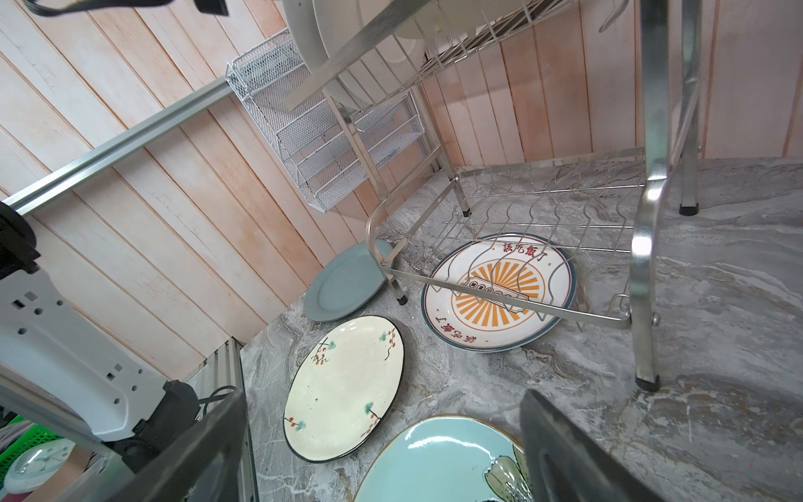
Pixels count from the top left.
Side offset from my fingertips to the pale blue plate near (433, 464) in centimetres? right by 4.7
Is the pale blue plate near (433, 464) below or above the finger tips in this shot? below
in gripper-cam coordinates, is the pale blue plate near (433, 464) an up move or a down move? down
